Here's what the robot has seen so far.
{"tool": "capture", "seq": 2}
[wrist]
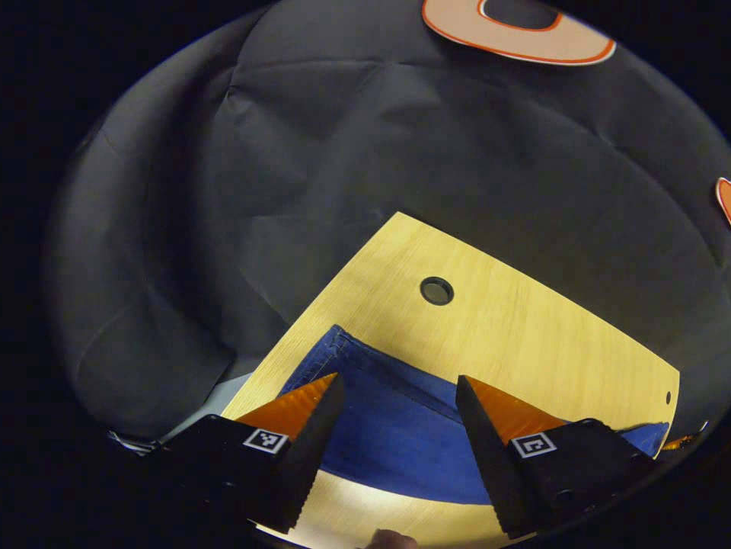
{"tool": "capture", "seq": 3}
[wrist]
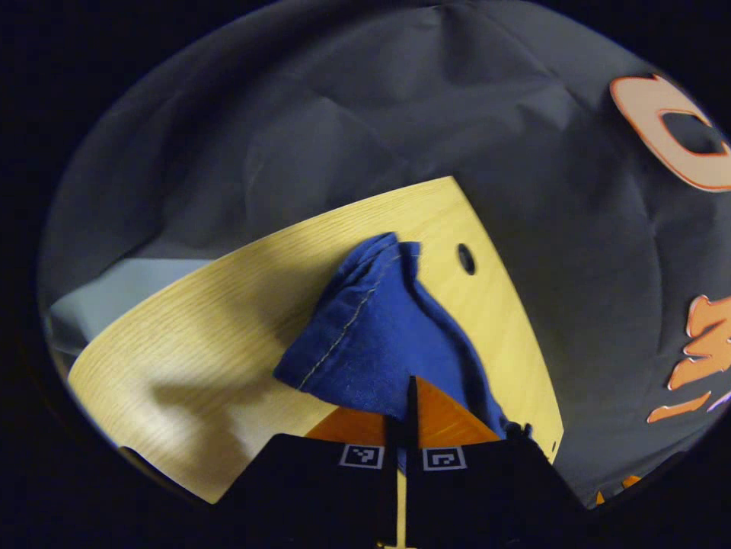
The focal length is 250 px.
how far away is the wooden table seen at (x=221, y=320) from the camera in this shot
4.9 inches
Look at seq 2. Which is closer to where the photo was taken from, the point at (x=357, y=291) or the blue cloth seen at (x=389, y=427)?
the blue cloth seen at (x=389, y=427)
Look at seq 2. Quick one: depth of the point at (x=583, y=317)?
14.4 inches
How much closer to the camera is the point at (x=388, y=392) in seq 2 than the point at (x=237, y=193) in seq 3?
11.7 inches
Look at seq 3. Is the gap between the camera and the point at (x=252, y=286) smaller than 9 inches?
yes
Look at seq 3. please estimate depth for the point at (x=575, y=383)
17.1 inches
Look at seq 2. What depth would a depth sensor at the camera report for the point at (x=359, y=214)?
20.8 inches
